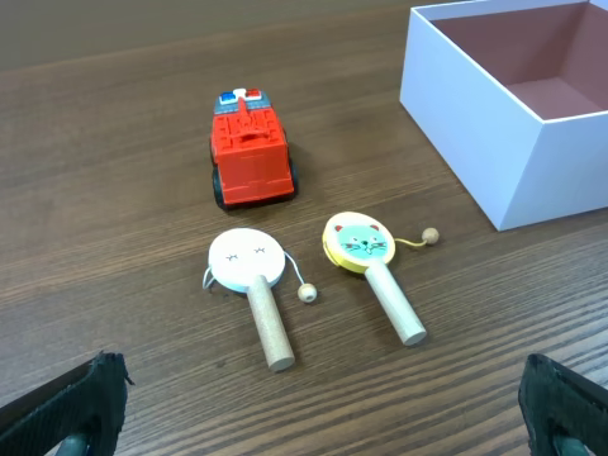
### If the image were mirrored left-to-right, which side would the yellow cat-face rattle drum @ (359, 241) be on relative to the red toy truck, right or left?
Left

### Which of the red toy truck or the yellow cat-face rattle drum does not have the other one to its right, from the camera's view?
The yellow cat-face rattle drum

